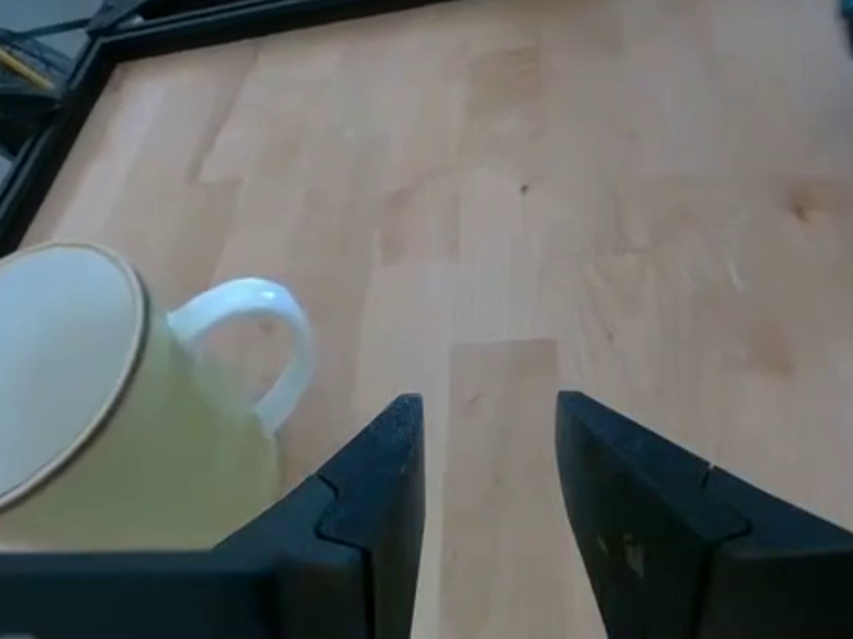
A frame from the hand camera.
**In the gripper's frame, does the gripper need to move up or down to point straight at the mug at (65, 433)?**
Down.

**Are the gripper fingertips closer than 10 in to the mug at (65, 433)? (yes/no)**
Yes.

